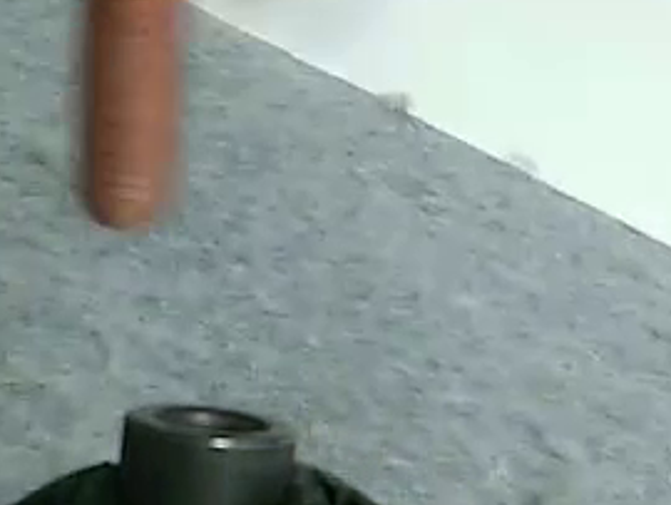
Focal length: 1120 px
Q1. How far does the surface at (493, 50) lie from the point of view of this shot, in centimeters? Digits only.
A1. 46.8

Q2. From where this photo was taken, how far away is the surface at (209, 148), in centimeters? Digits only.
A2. 42.0

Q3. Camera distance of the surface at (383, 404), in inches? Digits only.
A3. 12.7

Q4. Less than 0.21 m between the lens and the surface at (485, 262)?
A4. nope

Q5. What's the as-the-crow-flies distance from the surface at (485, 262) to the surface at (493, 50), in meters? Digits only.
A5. 0.105

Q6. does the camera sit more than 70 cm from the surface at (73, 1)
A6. nope

